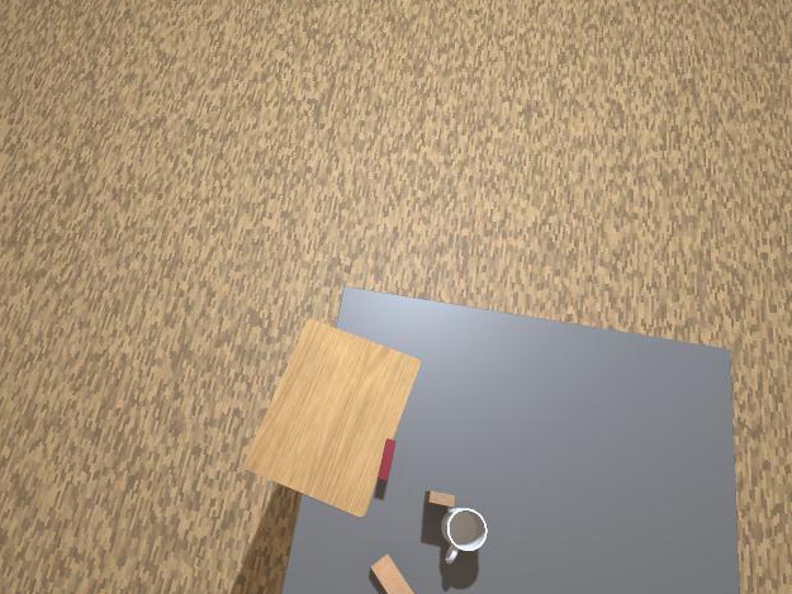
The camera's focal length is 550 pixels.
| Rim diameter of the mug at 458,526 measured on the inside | 6.7 cm |
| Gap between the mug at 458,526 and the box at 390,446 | 13.3 cm |
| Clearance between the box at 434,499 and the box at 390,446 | 8.2 cm |
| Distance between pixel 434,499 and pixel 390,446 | 13.6 cm |
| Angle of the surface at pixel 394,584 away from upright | 90 deg |
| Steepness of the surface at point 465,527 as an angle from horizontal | 0 deg |
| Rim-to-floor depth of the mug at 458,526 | 8.3 cm |
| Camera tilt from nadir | 21 deg |
